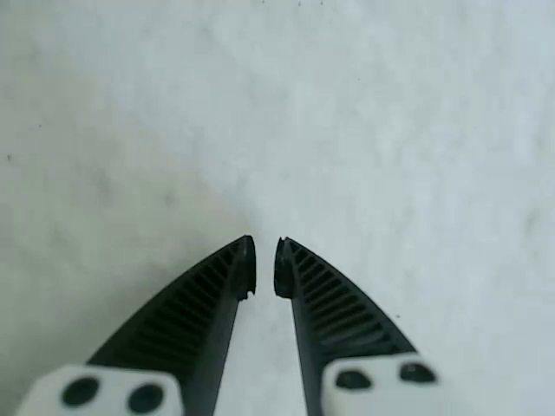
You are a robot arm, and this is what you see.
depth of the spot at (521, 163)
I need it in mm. Estimated at 184 mm.
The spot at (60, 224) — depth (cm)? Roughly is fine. About 14 cm from the camera.
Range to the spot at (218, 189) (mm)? That's 152 mm.
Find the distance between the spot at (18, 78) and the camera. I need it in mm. Somewhere near 137 mm.
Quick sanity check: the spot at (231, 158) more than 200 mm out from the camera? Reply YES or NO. NO.
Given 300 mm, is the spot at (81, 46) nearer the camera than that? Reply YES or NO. YES.
